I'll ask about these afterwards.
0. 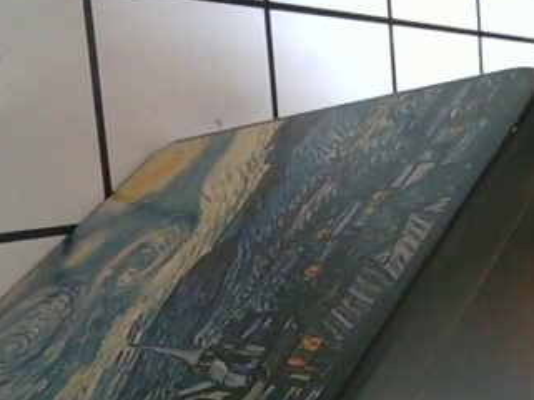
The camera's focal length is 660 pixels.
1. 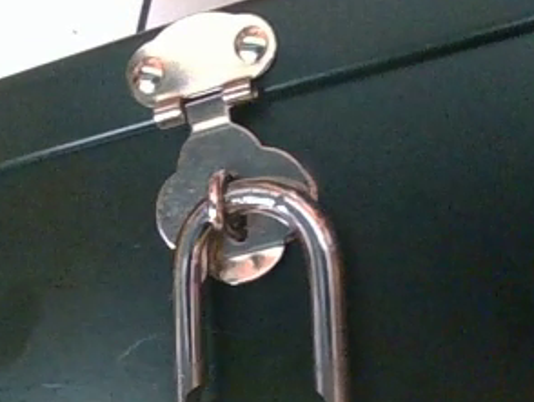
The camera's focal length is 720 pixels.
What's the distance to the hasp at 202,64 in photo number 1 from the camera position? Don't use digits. Four inches
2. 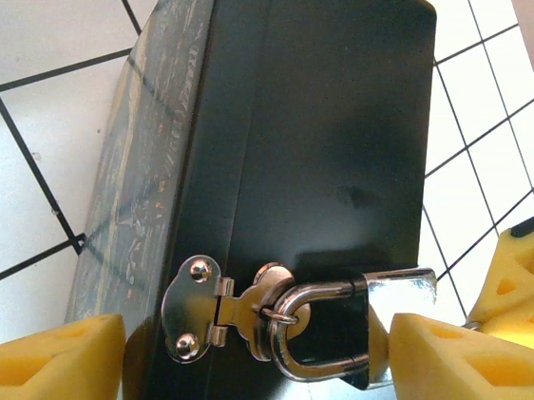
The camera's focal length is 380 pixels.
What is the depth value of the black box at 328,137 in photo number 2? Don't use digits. Five inches
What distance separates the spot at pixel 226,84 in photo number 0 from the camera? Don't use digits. Thirteen inches
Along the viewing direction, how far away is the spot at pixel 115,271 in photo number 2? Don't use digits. Five inches
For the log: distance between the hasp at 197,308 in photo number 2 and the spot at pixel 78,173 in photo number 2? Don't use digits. Seven inches
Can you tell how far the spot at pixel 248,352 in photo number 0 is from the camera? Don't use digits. Five inches
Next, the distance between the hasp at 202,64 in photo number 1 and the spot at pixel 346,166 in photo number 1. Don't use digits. One inch
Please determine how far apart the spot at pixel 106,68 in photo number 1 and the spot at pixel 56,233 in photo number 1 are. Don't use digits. One inch
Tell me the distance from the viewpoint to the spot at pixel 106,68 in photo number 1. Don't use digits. Four inches
